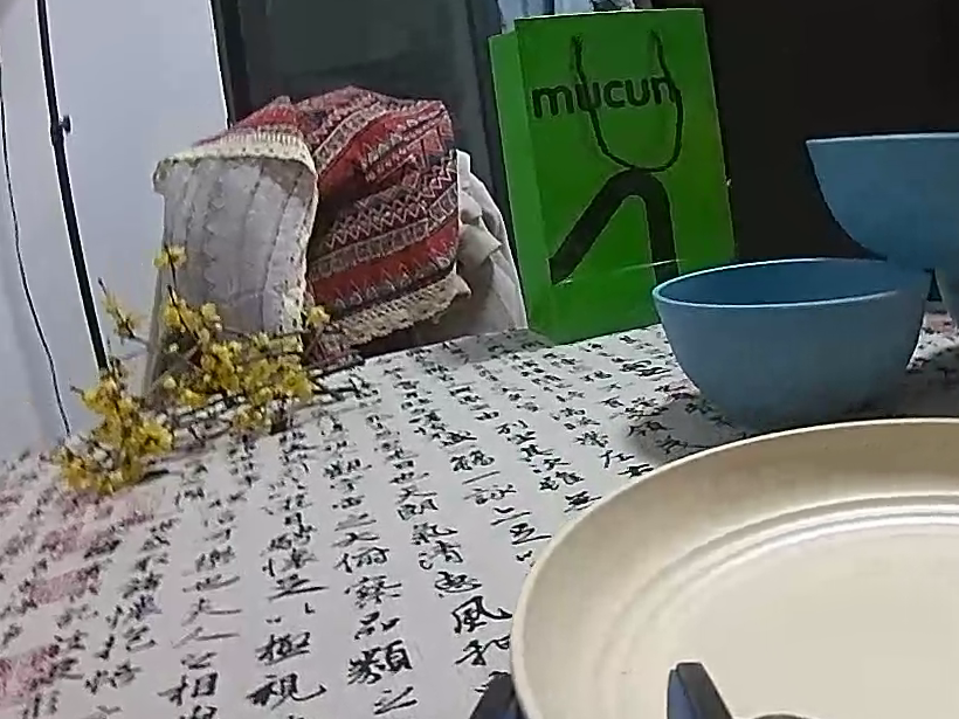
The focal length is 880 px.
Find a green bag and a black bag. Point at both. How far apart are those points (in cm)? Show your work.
Green bag: pixel (607, 101), depth ≈ 67.3 cm
Black bag: pixel (880, 32), depth ≈ 64.4 cm
Gap in the image plane ≈ 23.9 cm
Depth gap = 67.3 - 64.4 = 2.9 cm
Distance = √(gap in the image plane² + depth gap²) = √(23.9² + 2.9²) = 24.1 cm
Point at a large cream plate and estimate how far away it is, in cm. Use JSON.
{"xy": [912, 586], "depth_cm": 21.9}
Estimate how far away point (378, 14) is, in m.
1.945
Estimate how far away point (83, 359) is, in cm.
162.9
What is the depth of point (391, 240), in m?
1.178
